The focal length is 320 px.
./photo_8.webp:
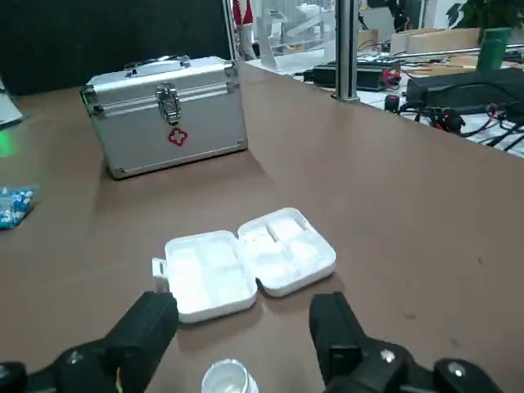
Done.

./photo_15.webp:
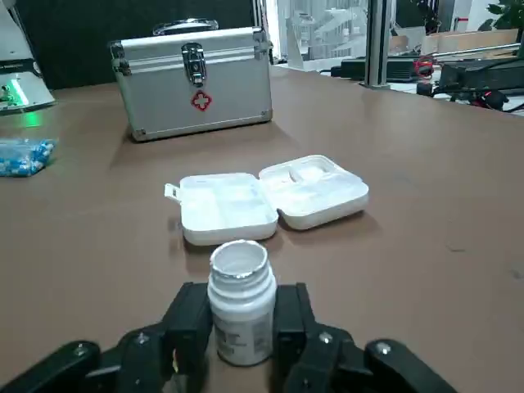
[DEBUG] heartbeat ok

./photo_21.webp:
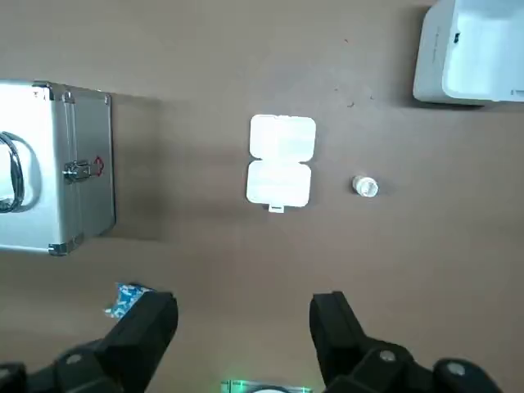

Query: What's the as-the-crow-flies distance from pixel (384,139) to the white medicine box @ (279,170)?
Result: 0.191 m
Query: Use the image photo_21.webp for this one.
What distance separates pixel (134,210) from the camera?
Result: 0.605 m
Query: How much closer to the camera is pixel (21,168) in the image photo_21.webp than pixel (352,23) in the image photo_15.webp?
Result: 0.924 m
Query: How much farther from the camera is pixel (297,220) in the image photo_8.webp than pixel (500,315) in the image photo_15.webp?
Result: 0.192 m
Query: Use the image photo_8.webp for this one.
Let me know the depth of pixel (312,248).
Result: 0.309 m
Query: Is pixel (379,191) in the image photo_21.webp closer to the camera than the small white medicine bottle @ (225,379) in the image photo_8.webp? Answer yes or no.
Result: No
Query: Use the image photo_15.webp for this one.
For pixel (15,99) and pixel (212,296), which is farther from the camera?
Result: Pixel (15,99)
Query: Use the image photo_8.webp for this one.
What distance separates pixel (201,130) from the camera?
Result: 0.553 m
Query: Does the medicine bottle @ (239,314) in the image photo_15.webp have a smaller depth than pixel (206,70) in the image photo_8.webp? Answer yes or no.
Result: Yes
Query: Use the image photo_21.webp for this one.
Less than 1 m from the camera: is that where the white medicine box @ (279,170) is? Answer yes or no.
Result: Yes
